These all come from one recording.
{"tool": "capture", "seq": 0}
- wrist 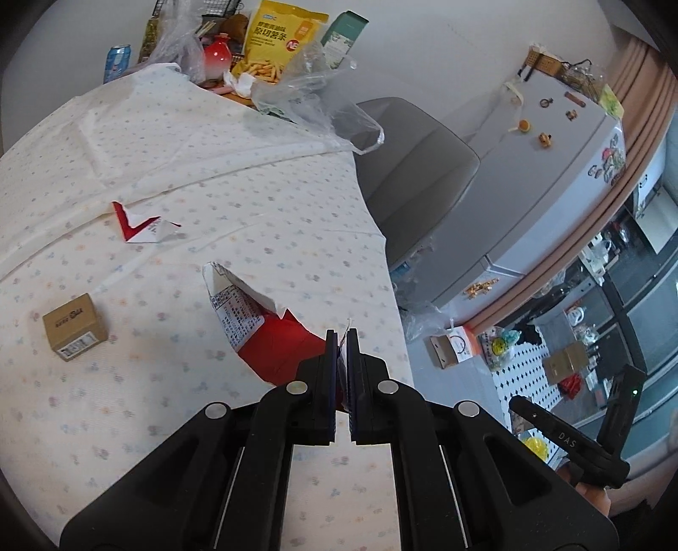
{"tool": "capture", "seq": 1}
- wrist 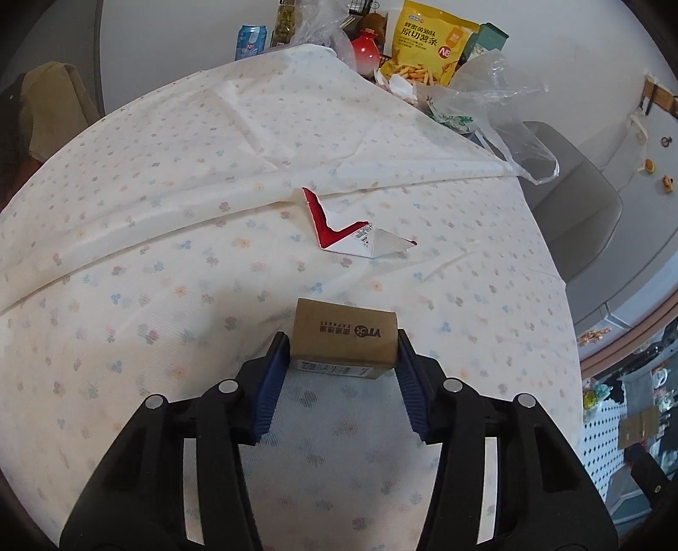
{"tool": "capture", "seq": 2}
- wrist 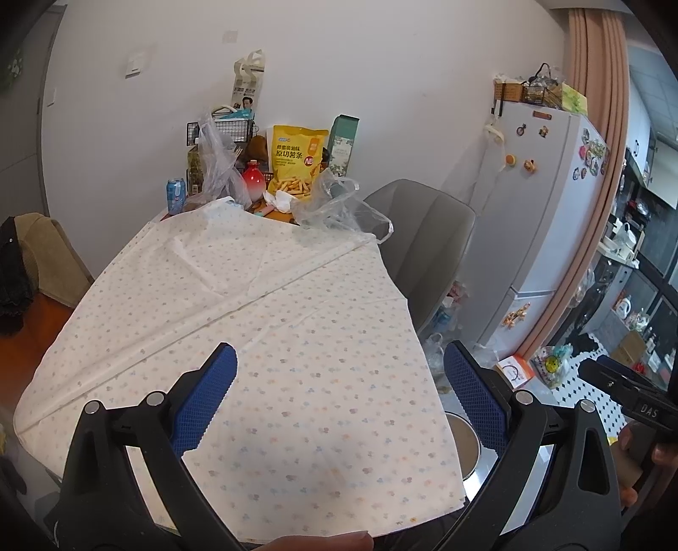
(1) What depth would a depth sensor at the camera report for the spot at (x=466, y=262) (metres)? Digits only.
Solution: 1.317
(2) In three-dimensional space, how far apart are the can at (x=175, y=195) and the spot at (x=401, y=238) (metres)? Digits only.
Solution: 0.804
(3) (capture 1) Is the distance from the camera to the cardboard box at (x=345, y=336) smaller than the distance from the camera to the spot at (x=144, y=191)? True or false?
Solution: true
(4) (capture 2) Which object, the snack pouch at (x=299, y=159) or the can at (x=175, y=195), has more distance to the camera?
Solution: snack pouch
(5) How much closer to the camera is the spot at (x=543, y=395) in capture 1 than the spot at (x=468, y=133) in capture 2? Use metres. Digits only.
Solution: 0.933
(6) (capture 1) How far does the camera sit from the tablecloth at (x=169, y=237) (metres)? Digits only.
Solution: 0.144
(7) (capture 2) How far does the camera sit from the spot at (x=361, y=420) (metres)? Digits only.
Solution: 0.302
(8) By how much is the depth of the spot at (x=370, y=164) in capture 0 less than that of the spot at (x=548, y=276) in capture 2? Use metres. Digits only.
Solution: 0.233
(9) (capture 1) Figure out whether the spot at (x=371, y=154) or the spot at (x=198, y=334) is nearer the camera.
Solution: spot at (x=198, y=334)
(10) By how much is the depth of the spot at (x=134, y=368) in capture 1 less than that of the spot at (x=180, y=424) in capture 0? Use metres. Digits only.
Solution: 0.032
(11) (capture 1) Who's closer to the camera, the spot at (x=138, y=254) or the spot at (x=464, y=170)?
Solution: spot at (x=138, y=254)
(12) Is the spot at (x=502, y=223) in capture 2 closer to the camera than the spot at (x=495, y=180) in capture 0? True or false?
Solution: false
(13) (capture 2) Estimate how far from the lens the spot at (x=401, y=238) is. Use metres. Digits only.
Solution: 0.957
